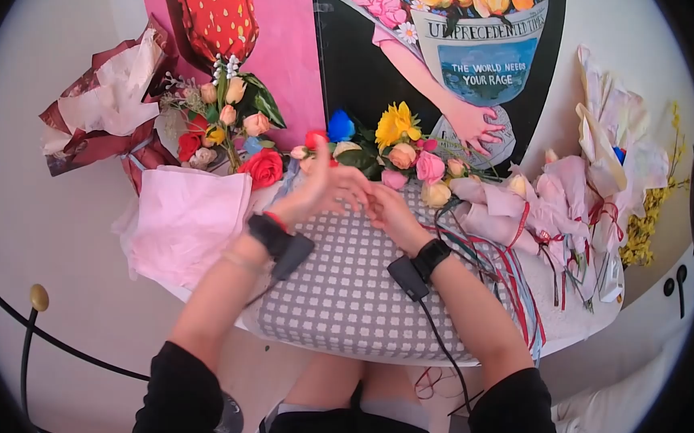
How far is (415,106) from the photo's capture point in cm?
43.1

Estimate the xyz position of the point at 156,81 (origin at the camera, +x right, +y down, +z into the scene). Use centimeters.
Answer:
(-36.2, -25.2, 31.1)

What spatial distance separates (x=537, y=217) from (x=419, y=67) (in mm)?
336

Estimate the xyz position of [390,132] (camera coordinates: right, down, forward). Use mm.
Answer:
(80, -151, 422)

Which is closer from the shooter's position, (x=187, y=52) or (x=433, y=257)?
(x=433, y=257)

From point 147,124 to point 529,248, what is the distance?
78.5 cm

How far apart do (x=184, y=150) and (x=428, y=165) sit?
52.5 centimetres

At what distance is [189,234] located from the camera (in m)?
0.399

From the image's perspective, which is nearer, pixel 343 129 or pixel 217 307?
pixel 217 307

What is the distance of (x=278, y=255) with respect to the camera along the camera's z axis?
1.033 ft

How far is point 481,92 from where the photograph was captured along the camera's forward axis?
0.374m

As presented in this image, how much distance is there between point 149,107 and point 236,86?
0.175 m

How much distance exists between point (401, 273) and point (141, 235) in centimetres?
53.2

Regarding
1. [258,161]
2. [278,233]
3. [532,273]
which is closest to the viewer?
[278,233]

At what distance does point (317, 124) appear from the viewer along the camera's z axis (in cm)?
50.4

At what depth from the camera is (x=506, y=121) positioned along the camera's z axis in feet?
1.328

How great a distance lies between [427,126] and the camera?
0.462 meters

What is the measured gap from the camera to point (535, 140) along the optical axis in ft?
1.330

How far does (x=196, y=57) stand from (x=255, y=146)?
0.886ft

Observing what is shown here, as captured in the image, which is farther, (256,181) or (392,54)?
(256,181)

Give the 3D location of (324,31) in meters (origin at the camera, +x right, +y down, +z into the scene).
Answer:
(-0.035, -0.322, 0.341)

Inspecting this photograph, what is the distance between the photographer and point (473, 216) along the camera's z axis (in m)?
0.382

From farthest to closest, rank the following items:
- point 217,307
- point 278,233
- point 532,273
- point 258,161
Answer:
point 258,161
point 532,273
point 278,233
point 217,307
